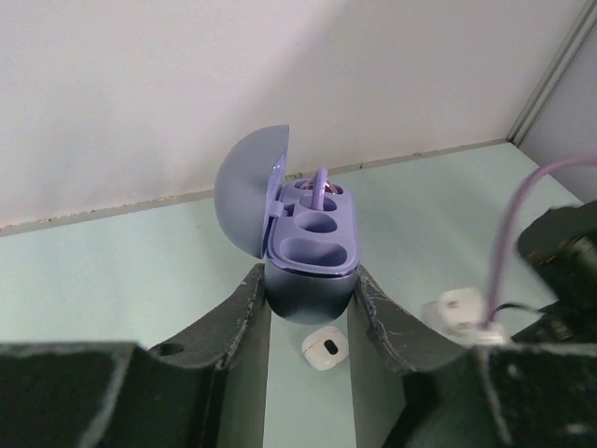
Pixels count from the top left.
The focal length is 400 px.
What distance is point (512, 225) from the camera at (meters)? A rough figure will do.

Maybe 0.68 meters.

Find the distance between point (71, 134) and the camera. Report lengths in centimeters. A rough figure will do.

I'd say 51 centimeters.

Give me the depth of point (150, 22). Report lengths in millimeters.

Around 456 millimeters.

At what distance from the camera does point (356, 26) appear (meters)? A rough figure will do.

About 0.56 meters.

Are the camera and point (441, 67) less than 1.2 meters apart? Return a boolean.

True

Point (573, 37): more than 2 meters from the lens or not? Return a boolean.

False

